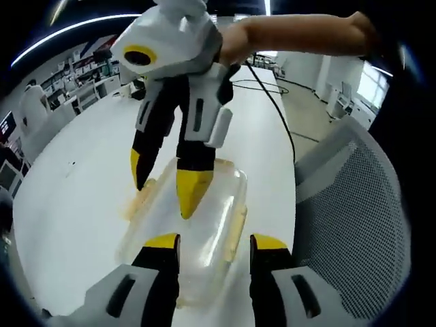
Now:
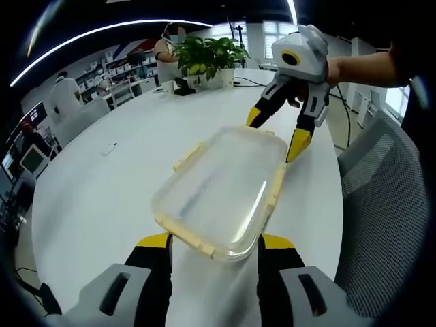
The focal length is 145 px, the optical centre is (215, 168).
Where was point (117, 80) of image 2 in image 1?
[83, 79]
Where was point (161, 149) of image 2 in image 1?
[112, 169]
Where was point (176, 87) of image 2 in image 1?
[133, 90]
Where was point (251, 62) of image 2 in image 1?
hidden
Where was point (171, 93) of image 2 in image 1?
[128, 98]
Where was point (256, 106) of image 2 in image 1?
moved
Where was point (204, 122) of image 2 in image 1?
hidden
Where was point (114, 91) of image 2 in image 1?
[79, 93]
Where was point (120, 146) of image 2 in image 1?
[80, 165]
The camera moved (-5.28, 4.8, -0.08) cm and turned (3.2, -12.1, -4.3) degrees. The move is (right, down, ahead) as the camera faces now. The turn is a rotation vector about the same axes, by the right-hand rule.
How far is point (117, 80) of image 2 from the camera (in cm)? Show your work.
Match in image 1: (83, 79)
Lens distortion: too large to triangulate
Depth by eye: about 328.7 cm
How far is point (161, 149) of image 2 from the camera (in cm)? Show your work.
Match in image 1: (112, 169)
Lens distortion: too large to triangulate
Depth by eye: about 31.7 cm
